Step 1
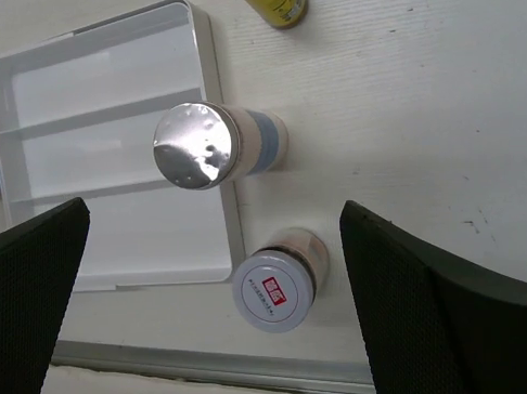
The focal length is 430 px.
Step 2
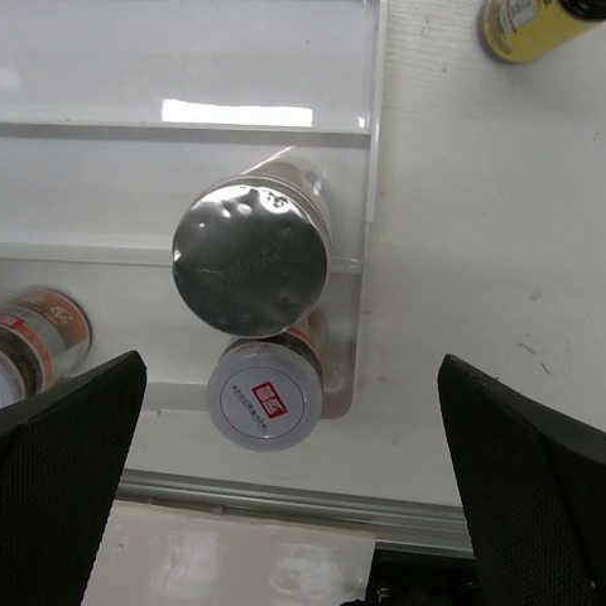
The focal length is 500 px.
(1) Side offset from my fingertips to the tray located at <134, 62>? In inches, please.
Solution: 3.9 inches left
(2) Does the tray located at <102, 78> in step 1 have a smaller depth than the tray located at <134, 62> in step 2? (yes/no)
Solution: no
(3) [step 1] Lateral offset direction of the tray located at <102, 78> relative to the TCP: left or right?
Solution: left
